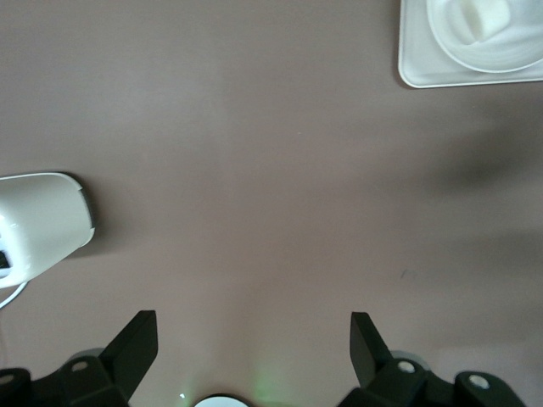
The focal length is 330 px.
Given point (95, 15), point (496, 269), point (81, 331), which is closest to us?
point (95, 15)

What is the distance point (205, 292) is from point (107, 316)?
0.21 m

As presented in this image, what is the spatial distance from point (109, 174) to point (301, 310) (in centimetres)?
42.0

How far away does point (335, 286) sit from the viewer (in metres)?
0.61

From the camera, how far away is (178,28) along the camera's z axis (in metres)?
0.48

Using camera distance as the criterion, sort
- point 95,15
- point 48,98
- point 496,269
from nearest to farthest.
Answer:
point 95,15 < point 48,98 < point 496,269

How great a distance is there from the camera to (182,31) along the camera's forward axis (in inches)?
18.98

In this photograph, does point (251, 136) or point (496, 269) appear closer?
point (251, 136)

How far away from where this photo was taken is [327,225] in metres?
0.57

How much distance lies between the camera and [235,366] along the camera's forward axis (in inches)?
26.24

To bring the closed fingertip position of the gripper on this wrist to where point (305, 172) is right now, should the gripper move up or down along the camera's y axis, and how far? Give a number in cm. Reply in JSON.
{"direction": "up", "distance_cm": 11.9}

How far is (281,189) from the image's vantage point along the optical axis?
55.2 centimetres

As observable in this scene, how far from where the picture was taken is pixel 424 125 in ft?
1.69

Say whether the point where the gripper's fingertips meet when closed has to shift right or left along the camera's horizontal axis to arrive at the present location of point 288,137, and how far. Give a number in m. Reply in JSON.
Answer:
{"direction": "right", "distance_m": 0.032}

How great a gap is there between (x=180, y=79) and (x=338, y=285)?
441 millimetres

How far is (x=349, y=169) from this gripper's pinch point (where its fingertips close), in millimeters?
417

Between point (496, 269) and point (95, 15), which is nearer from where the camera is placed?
point (95, 15)

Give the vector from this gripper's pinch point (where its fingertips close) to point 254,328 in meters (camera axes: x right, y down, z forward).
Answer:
(-0.029, 0.174, 0.473)

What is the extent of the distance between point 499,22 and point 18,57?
2.327ft

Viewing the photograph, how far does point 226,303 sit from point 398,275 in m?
0.32

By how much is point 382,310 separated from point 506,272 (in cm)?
23.3

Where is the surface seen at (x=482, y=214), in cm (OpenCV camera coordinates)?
(35.6, 1.2, 55.7)

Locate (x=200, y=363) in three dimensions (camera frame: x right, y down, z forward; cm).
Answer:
(-15.0, 31.8, 66.6)

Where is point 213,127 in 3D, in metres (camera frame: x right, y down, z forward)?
(-0.097, -0.127, 0.524)

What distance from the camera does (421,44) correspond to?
474mm

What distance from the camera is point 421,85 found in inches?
19.30

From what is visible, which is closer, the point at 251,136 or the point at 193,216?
the point at 251,136
